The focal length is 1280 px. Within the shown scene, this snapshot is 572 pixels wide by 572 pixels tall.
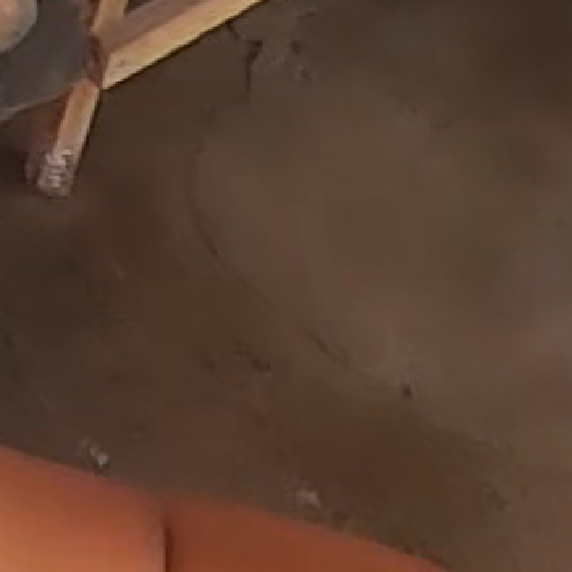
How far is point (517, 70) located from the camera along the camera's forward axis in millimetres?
1734

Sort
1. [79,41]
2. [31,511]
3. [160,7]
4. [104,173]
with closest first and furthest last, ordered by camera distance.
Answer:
[31,511] → [79,41] → [160,7] → [104,173]

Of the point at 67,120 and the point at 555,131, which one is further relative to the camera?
the point at 555,131

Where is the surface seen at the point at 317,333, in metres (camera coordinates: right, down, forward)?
(0.036, 0.055, 1.530)

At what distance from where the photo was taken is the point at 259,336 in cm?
155.0

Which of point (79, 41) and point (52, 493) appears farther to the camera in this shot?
point (79, 41)

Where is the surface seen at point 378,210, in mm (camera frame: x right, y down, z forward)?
(111, -91, 1558)

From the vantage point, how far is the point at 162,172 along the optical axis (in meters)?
1.612

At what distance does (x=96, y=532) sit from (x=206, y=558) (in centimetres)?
3.3

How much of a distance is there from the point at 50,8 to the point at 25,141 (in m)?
0.252

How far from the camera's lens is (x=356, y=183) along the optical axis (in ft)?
5.138

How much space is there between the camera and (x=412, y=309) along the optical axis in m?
1.522

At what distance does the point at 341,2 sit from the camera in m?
1.785

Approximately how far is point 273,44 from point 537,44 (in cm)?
35.2

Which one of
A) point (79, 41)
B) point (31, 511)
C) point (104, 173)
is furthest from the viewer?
point (104, 173)

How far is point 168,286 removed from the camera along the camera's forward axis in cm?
160.1

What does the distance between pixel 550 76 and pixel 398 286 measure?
39.6cm

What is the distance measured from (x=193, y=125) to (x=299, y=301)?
26.3 centimetres

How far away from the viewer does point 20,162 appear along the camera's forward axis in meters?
1.539

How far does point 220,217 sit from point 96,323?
20.6 cm

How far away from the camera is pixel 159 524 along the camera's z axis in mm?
396

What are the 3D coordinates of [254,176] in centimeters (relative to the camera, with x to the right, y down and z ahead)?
(-3.9, -13.4, 157.5)

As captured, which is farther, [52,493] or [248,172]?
[248,172]
